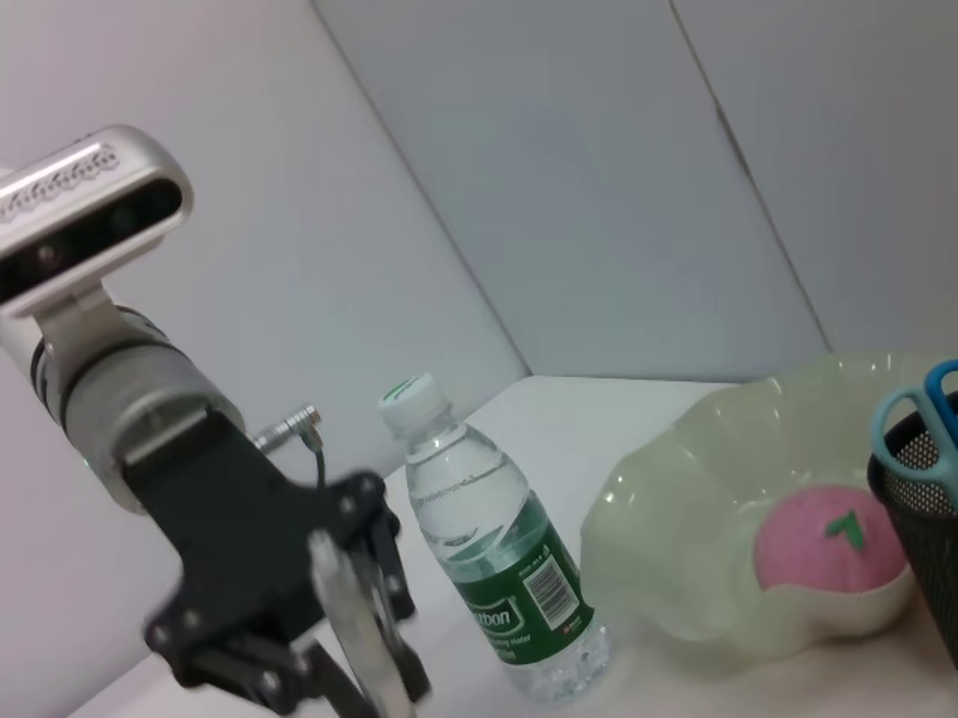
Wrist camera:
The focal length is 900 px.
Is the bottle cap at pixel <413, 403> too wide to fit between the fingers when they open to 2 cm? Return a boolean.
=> True
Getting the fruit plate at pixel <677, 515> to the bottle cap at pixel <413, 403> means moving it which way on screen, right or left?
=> Left.
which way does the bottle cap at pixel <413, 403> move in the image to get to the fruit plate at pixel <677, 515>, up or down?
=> Down.
